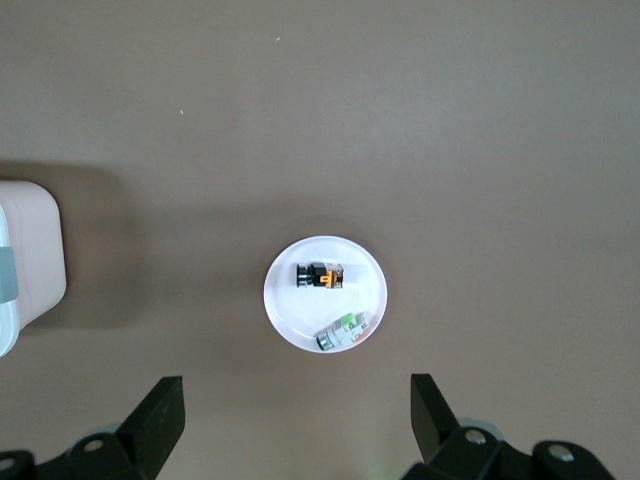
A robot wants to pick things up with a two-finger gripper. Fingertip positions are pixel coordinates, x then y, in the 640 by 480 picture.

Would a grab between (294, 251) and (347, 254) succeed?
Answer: No

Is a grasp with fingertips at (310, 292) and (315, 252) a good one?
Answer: Yes

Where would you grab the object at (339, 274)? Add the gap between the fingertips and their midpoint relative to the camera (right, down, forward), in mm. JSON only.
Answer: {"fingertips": [[319, 256], [319, 288]], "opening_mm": 50, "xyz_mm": [-4, 47, 581]}

